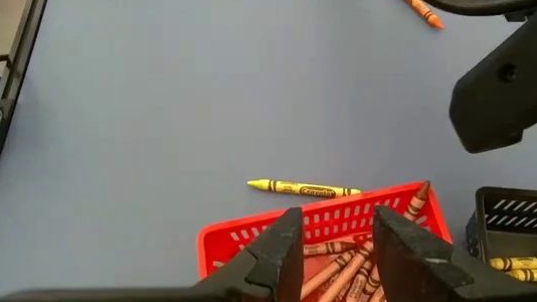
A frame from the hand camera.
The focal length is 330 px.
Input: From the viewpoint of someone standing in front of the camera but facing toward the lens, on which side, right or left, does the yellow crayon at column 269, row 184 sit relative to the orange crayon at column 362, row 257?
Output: right
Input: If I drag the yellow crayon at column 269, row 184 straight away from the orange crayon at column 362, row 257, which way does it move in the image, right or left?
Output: left
